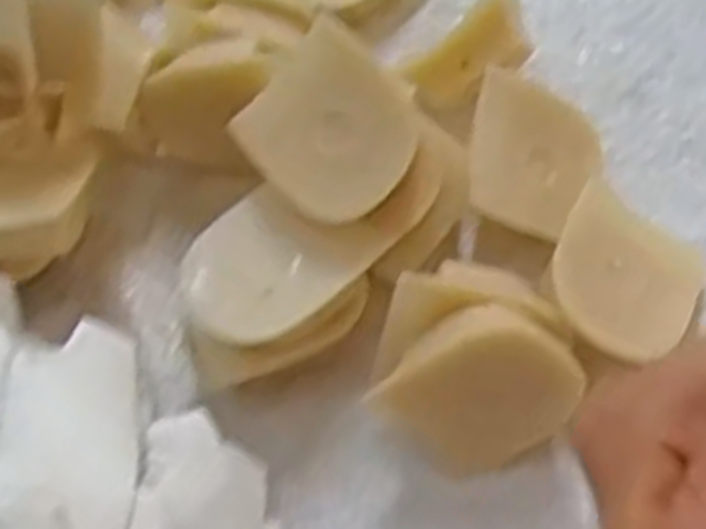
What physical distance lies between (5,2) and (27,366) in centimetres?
8.2

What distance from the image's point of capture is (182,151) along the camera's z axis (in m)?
0.34

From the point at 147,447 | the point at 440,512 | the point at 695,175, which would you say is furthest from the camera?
the point at 695,175

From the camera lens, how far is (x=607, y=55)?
352 millimetres

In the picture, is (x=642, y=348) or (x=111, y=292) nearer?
(x=642, y=348)

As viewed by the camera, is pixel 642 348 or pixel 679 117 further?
pixel 679 117

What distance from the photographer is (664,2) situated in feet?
1.18

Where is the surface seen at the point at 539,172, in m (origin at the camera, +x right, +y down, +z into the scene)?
(0.050, -0.025, 0.310)

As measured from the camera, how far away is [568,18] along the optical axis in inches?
14.07

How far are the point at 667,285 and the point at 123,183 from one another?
156 millimetres

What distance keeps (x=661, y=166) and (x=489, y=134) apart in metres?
0.06

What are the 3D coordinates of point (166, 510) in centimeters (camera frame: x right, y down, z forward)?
(-4.1, 5.4, 25.7)

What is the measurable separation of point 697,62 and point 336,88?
12.4 centimetres

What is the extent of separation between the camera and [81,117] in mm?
318

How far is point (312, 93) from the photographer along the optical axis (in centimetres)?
29.0

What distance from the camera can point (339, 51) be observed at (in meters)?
0.29

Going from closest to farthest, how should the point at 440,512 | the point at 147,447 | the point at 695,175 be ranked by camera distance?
the point at 147,447
the point at 440,512
the point at 695,175

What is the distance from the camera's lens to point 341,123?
0.29 meters

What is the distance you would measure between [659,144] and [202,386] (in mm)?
147

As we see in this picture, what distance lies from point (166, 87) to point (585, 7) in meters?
0.13

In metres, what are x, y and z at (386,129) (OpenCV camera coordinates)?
(0.008, -0.033, 0.287)

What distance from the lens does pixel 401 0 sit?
0.37 m
